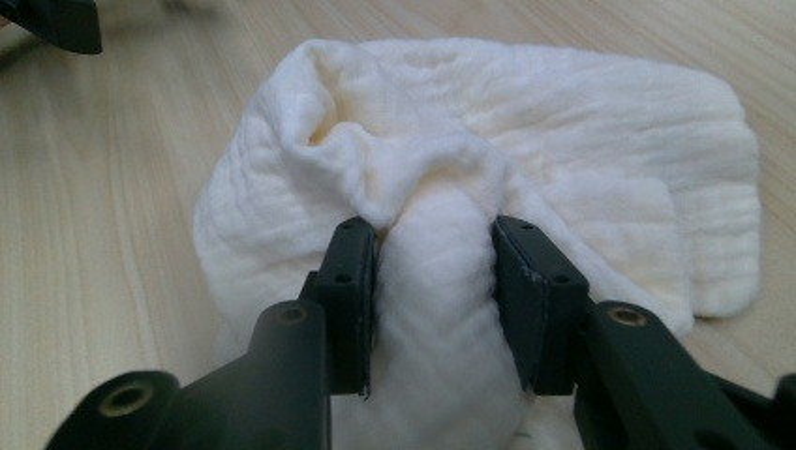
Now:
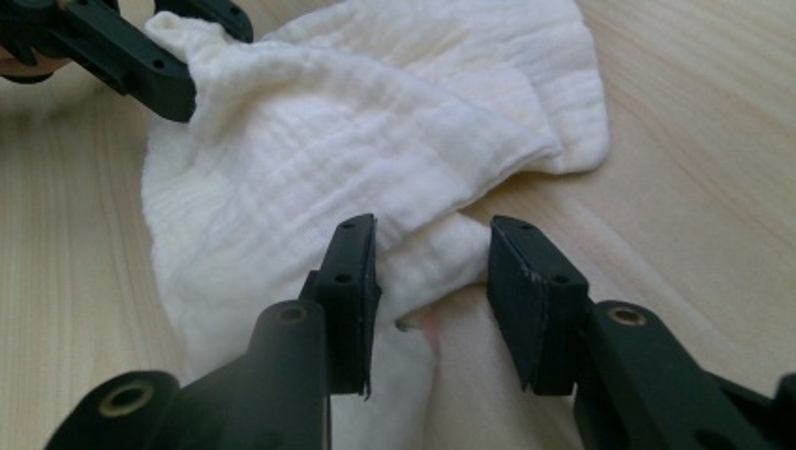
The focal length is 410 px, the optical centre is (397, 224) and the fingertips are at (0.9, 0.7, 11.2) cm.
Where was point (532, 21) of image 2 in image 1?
[679, 111]
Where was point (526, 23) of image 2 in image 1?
[671, 113]
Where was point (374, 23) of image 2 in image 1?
[479, 72]
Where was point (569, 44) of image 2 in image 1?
[725, 149]
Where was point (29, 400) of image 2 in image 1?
out of view
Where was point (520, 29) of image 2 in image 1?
[663, 118]
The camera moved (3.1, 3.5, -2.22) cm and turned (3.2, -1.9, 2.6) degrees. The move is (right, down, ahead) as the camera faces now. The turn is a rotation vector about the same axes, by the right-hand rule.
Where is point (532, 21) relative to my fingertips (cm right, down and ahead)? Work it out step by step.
Match in image 1: (679, 111)
Lens distortion: small
Corrected for the turn = (679, 111) rotated by (-3.2, 1.9, -2.6) degrees = (690, 120)
Shift in x = 690 - 532 = 158 px
Pixels from centre = 690 - 397 = 293 px
Depth = (focal length * move right - pixels from centre * move ahead) / shift = (410 * 3.1 - 293 * (-2.22)) / 158 = (1271 - (-650.46)) / 158 = 1921.46 / 158 = 12.2 cm
Right of the camera = (x - centre x) * depth / focal length = (532 - 397) * 12.2 / 410 = 4.0 cm
Down from the camera = (y - centre y) * depth / focal length = (21 - 224) * 12.2 / 410 = -6.0 cm
From the fingertips = (right, down, depth) - fingertips = (4.0, -6.0, 12.2) - (0.9, 0.7, 11.2) = (3.1, -6.7, 1.0) cm
Between the fingers? no
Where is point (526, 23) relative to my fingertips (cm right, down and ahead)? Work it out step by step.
Match in image 1: (671, 113)
Lens distortion: small
Corrected for the turn = (671, 113) rotated by (-3.2, 1.9, -2.6) degrees = (682, 122)
Shift in x = 682 - 526 = 156 px
Pixels from centre = 682 - 397 = 285 px
Depth = (focal length * move right - pixels from centre * move ahead) / shift = (410 * 3.1 - 285 * (-2.22)) / 156 = (1271 - (-632.7)) / 156 = 1903.7 / 156 = 12.2 cm
Right of the camera = (x - centre x) * depth / focal length = (526 - 397) * 12.2 / 410 = 3.8 cm
Down from the camera = (y - centre y) * depth / focal length = (23 - 224) * 12.2 / 410 = -6.0 cm
From the fingertips = (right, down, depth) - fingertips = (3.8, -6.0, 12.2) - (0.9, 0.7, 11.2) = (2.9, -6.7, 1.0) cm
Between the fingers? no
